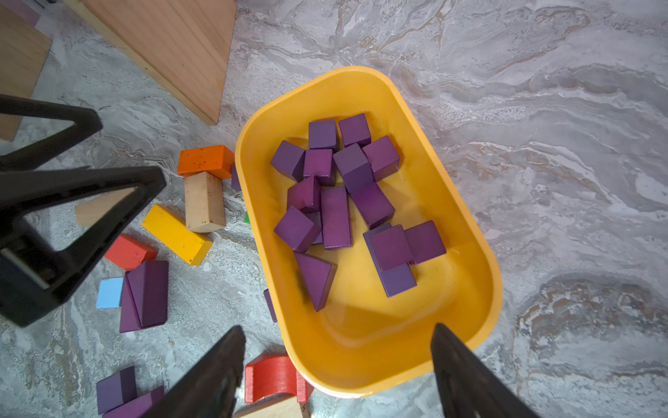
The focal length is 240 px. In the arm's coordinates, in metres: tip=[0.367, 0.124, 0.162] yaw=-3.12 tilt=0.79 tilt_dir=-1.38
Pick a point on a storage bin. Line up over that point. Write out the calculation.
Storage bin: pixel (379, 325)
Going straight down, the gripper lands at: (359, 309)
Gap right in the image ~ 0.018 m
Gap up in the image ~ -0.012 m
Image right, in the arm's axes = (cos(yaw), sin(yaw)) = (cos(-3.12), sin(-3.12)) = (-1.000, -0.022)
Image up, in the arm's axes = (-sin(yaw), cos(yaw)) = (0.022, -1.000)
Move = gap right * image right + gap up * image up = 0.018 * (-1.000, -0.022) + (-0.012) * (0.022, -1.000) = (-0.018, 0.012) m
New position = tip + move = (0.367, 0.124) + (-0.018, 0.012) = (0.349, 0.136) m
Distance to move = sqrt((-0.018)**2 + 0.012**2) = 0.022 m
Lined up before moving (within 0.02 m)? 0.022 >= 0.02, so no
